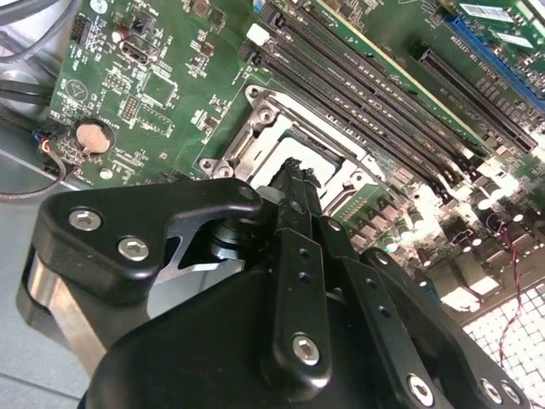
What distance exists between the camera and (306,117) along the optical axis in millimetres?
194

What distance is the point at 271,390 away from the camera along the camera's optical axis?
0.059 m

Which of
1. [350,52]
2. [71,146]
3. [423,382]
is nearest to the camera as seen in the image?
[423,382]

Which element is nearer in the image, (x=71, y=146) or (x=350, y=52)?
(x=350, y=52)

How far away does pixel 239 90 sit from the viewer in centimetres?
18.9

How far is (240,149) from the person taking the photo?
20.3cm

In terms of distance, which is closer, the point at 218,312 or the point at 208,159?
the point at 218,312

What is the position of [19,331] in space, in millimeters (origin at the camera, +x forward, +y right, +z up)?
(154, -116, -59)

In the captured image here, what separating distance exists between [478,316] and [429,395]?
21.2 centimetres

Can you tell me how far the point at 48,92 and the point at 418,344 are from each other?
0.238 meters

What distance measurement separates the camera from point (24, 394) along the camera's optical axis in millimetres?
140

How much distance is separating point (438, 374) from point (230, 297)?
5.7 centimetres

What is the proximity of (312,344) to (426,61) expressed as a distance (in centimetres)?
15.7

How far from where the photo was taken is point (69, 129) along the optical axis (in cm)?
20.8

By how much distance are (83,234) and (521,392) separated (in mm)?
104

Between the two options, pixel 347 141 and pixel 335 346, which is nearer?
pixel 335 346

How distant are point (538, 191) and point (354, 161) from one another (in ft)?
0.406

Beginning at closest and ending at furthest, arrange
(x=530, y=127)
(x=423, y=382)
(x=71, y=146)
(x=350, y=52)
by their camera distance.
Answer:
(x=423, y=382) < (x=350, y=52) < (x=530, y=127) < (x=71, y=146)

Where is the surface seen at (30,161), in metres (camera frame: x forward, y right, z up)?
(0.217, -0.156, 0.027)

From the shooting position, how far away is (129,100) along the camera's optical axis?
0.196 metres

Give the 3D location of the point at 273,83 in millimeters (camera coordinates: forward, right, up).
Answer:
(186, 2, 66)

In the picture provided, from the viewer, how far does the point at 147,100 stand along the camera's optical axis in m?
0.196

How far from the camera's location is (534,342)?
0.657 feet
